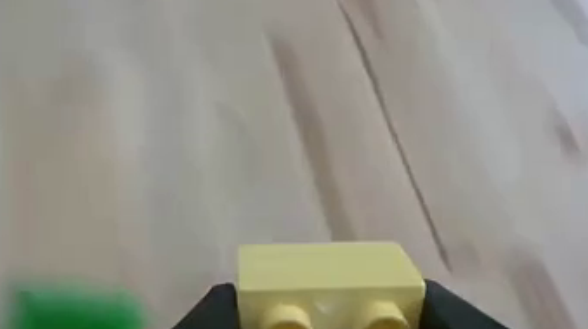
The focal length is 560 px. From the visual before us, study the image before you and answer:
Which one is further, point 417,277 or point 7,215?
point 7,215

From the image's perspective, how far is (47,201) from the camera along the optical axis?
267mm

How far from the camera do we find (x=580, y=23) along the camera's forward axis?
334 mm

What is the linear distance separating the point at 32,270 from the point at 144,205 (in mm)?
59

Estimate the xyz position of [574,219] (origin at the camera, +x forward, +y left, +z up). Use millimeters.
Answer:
(270, -134, -26)

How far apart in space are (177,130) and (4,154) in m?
0.087

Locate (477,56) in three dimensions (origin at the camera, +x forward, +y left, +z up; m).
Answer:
(0.319, -0.101, 0.059)

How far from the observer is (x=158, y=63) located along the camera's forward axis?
0.310m

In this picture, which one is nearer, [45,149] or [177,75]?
[45,149]

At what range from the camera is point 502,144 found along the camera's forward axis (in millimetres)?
290

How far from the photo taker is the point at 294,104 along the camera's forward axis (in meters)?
0.299

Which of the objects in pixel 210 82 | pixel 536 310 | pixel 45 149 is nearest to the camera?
pixel 536 310

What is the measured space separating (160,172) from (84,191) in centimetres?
3.8

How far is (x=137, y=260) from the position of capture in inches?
9.95

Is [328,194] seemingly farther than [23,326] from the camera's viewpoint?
Yes

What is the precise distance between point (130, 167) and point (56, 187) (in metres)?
0.037

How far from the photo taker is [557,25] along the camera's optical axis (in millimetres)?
332

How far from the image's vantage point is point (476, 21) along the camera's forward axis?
33.2cm

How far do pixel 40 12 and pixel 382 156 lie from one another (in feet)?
0.690

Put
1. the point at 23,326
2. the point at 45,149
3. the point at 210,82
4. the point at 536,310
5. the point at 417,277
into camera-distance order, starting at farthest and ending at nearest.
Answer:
the point at 210,82 → the point at 45,149 → the point at 536,310 → the point at 23,326 → the point at 417,277

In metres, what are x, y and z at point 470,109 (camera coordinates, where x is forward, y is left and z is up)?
(0.300, -0.092, 0.028)

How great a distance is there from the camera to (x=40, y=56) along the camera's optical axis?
0.310 metres

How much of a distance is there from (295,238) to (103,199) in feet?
0.309
